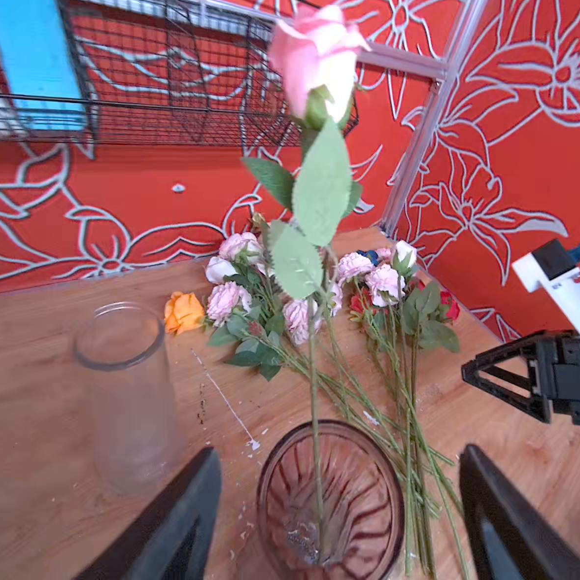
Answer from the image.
- the vase at column 364, row 517 depth along approach from the gripper tips (millimetres): 73
- the broad serrated leaf at column 325, row 178 observed depth (millimetres): 195
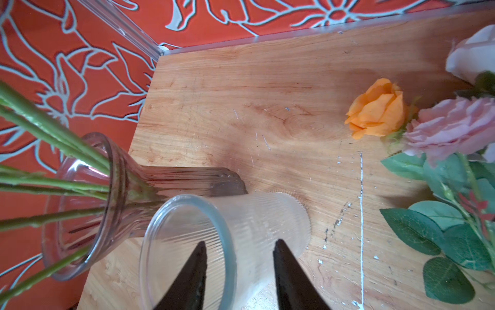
- the thin green stem at column 59, row 265 depth along approach from the gripper tips (millimetres): 12
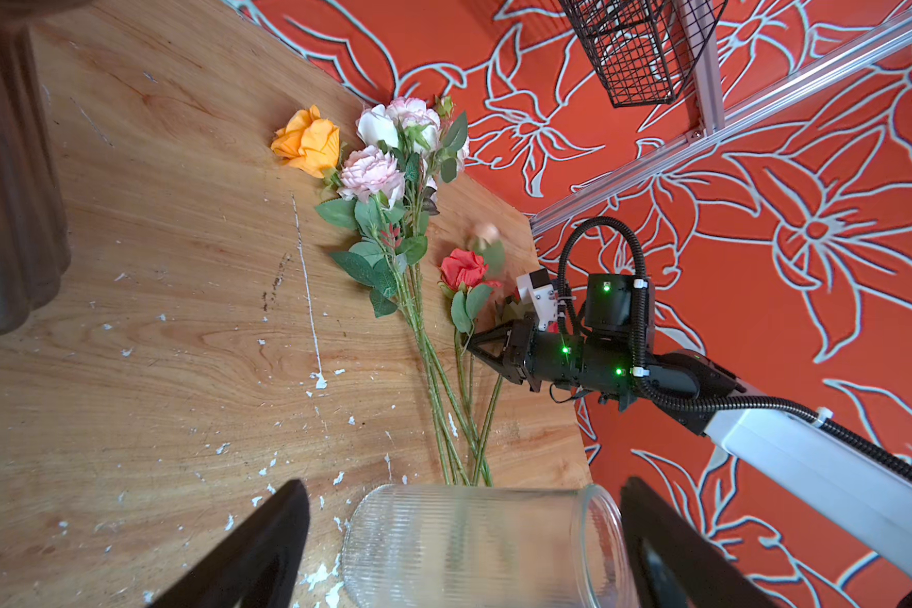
- the orange bloom at column 308, row 143 depth along approach from the gripper tips (millimetres): 296
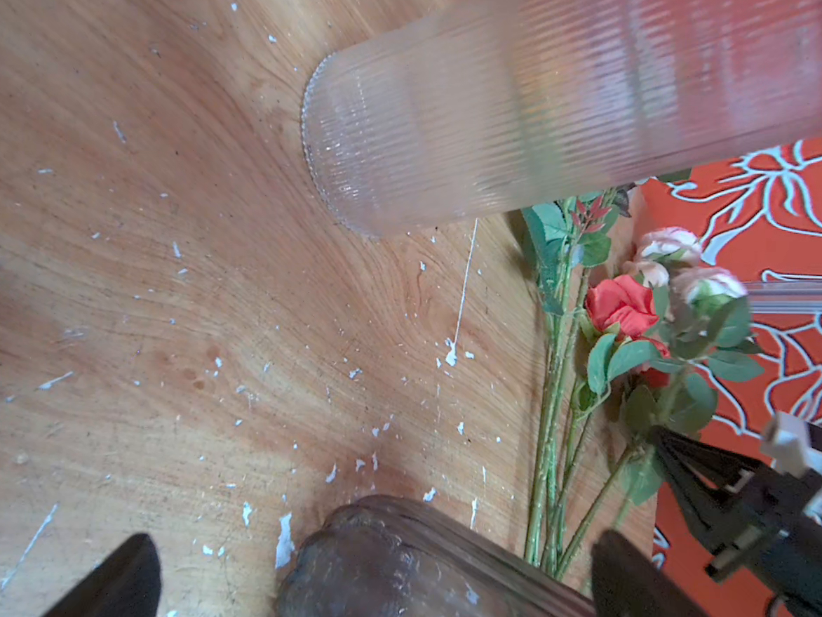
- the broad serrated leaf at column 635, row 353 depth along approach from the gripper tips (millimetres): 298
